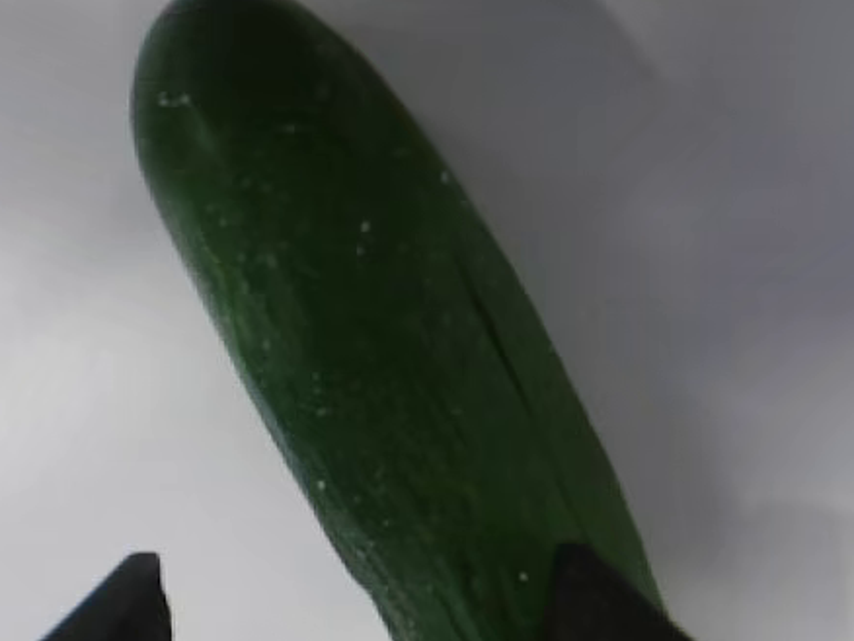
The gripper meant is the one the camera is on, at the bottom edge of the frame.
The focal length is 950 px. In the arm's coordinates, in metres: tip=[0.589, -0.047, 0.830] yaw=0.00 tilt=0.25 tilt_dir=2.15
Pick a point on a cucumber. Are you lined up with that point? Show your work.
Cucumber: pixel (377, 429)
Going straight down, the gripper lands at: (387, 490)
Offset right in the image: about 0.003 m
Offset up in the image: about 0.025 m
Image right, in the arm's axes = (cos(yaw), sin(yaw)) = (cos(0.00), sin(0.00)) = (1.000, 0.000)
Image up, in the arm's axes = (-sin(yaw), cos(yaw)) = (0.000, 1.000)
Move = offset right * image right + offset up * image up = 0.003 * (1.000, 0.000) + 0.025 * (0.000, 1.000) = (0.003, 0.025) m
Target = tip + move = (0.589, -0.047) + (0.003, 0.025) = (0.592, -0.022) m
Length of the move = sqrt(0.003^2 + 0.025^2) = 0.025 m
Lined up (within 0.02 m)? 0.025 >= 0.02, so no
